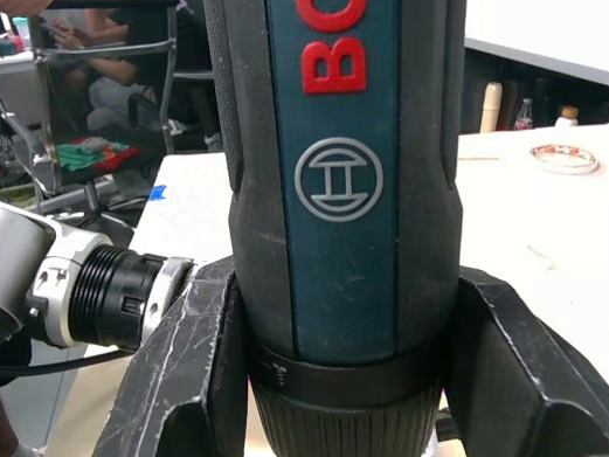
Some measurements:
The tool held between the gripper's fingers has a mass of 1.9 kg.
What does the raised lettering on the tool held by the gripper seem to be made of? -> Plastic or rubber
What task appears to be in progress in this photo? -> The gripper appears to be grasping or handling a power tool above a table.
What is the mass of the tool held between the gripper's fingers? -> 1.9 kg
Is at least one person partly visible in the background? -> Yes, part of a seated person is visible in the background.
From this vantage point, how far off is the spot @ 338,177? (Unit: centimeters) No need to be exact. Digits only. -> 6
